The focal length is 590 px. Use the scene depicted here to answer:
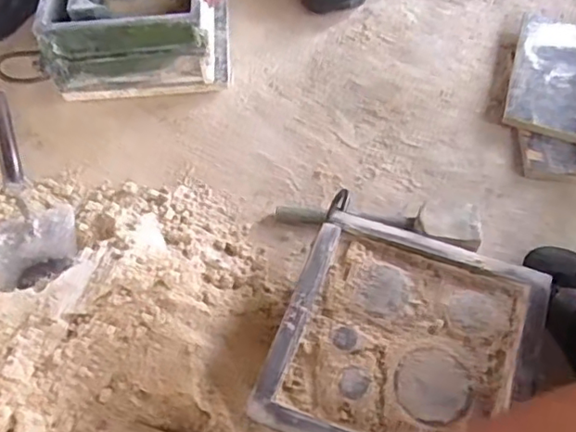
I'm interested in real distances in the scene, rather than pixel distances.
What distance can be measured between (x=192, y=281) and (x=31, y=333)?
0.174 metres

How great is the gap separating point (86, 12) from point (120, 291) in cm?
39.5

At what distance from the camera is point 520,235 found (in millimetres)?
771

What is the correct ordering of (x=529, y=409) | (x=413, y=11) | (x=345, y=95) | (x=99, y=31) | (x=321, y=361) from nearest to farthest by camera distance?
(x=529, y=409), (x=321, y=361), (x=99, y=31), (x=345, y=95), (x=413, y=11)

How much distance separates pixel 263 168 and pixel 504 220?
337mm

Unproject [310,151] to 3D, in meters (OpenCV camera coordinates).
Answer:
(0.033, -0.094, 0.842)

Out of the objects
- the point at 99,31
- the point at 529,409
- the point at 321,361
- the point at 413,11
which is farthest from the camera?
the point at 413,11

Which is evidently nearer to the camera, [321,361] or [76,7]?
[321,361]

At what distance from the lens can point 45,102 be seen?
876mm

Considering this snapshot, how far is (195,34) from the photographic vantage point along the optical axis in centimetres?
78.2

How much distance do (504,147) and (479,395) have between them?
0.418m

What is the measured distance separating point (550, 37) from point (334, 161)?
0.426m

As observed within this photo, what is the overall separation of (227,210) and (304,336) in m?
0.256

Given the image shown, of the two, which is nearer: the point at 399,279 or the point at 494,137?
the point at 399,279

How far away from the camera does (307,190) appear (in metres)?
0.815

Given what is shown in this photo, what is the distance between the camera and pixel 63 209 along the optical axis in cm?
77.3

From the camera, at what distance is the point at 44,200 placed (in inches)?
31.10

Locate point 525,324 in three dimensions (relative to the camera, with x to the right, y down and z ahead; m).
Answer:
(0.233, 0.106, 0.573)

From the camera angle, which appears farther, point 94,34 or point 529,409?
point 94,34

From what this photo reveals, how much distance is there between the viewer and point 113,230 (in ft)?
2.406

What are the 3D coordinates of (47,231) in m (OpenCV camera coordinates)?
(-0.299, 0.018, 0.746)

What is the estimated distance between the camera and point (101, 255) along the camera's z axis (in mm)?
683

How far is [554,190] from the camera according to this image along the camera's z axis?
801mm
